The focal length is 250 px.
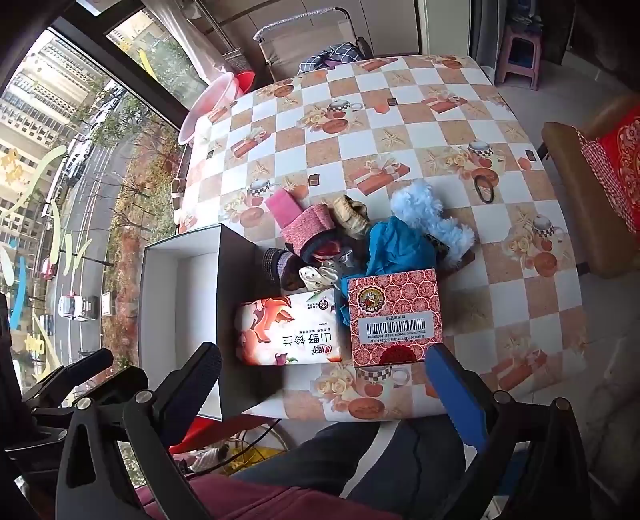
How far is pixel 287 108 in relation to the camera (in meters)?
0.473

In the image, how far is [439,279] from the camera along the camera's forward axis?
325 millimetres

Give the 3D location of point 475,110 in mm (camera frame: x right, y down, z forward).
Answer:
(310, -332, 347)

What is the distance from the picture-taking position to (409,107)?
1.280 ft

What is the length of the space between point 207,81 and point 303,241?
59.04 inches

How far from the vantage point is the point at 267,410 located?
0.357 m

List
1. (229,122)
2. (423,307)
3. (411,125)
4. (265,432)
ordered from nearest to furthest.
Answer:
(423,307) → (411,125) → (229,122) → (265,432)

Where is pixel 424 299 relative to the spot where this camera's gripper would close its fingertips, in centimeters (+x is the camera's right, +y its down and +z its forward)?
(8.2, -1.5, 5.9)

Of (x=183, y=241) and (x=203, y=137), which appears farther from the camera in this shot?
(x=203, y=137)

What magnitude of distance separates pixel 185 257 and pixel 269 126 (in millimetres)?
341

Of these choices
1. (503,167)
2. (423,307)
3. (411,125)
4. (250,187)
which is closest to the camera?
(423,307)

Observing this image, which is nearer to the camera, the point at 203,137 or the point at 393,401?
the point at 393,401

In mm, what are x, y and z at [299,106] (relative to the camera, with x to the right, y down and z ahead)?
(-52, -380, 465)

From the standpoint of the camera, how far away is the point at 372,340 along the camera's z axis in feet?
0.635

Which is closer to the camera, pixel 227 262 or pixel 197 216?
pixel 227 262

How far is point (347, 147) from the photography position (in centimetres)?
40.8

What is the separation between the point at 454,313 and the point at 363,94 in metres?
0.468

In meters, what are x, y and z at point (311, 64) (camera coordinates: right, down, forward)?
(-0.042, -0.767, 0.664)

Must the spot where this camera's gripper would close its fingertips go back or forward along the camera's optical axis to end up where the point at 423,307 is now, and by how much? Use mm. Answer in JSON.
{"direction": "forward", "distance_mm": 58}

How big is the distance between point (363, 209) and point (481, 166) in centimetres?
24.2

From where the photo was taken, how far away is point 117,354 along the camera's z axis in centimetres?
200.9

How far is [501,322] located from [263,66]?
4.010 feet

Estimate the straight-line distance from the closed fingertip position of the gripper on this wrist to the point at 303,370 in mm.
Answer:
252

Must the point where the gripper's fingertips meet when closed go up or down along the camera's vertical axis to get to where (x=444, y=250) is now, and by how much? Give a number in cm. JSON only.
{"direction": "up", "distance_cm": 6.7}

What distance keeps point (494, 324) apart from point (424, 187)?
0.220 m

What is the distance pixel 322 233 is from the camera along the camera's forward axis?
299mm

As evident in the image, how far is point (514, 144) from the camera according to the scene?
0.314m
